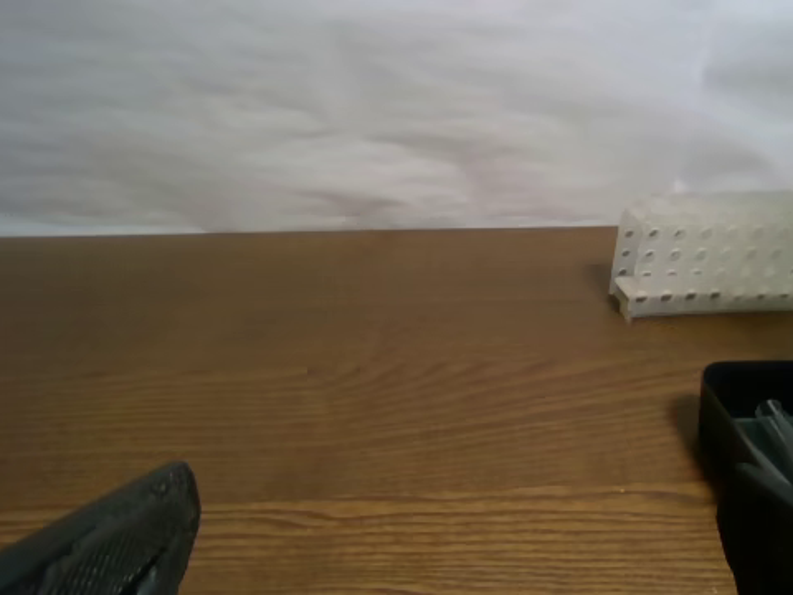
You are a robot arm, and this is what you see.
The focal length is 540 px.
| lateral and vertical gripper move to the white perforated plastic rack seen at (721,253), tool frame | Right 201 mm; down 92 mm. |
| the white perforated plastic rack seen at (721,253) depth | 448 mm. |
